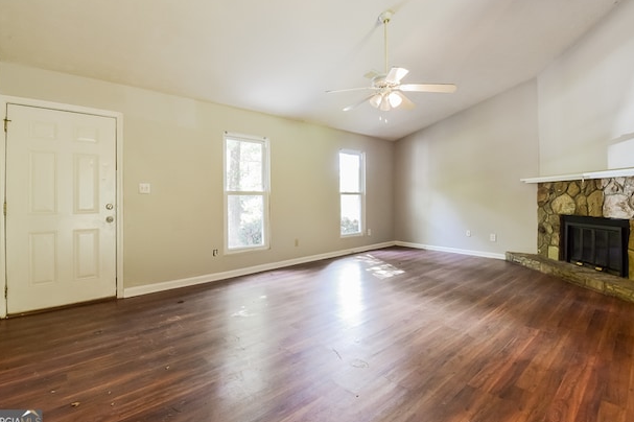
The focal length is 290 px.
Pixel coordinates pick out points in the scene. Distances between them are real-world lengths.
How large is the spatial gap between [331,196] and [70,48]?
4097 mm

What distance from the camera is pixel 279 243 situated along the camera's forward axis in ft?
15.6

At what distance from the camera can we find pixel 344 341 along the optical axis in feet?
7.43

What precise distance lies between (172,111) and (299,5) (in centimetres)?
208

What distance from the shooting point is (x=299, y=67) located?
332 centimetres

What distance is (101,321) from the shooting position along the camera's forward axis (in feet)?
8.64

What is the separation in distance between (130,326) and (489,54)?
517 centimetres

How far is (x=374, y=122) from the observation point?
218 inches

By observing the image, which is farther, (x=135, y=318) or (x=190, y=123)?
(x=190, y=123)

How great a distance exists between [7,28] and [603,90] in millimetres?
6347

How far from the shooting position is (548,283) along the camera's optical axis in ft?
12.6

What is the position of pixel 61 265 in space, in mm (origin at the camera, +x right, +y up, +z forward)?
(-2655, -566, 2933)

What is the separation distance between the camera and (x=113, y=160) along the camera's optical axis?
3.20 meters

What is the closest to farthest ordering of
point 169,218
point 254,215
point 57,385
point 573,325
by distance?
point 57,385 → point 573,325 → point 169,218 → point 254,215

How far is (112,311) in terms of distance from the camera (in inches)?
113

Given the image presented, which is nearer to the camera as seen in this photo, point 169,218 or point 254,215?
point 169,218

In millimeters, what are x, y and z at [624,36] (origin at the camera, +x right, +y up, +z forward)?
(3535, 2020, 3380)

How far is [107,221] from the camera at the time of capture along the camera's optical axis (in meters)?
3.18

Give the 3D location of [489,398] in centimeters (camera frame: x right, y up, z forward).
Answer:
(94, -103, 161)

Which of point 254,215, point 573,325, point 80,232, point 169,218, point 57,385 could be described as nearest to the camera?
point 57,385

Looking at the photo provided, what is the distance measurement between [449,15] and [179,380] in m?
3.91

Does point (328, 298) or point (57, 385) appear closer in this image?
point (57, 385)

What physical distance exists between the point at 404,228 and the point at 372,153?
1.92 m
